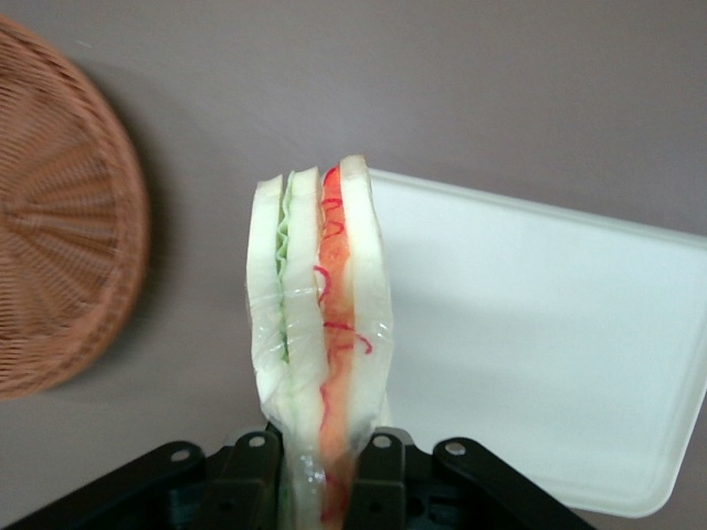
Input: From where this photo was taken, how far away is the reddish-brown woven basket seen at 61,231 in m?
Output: 0.354 m.
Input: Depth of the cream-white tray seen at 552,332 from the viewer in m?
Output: 0.383 m.
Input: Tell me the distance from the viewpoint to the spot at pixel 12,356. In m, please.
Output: 0.357 m.
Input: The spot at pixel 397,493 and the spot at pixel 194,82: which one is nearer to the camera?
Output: The spot at pixel 397,493.
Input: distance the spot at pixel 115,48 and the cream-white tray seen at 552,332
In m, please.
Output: 0.443 m.
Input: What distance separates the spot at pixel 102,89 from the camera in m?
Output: 0.351 m.
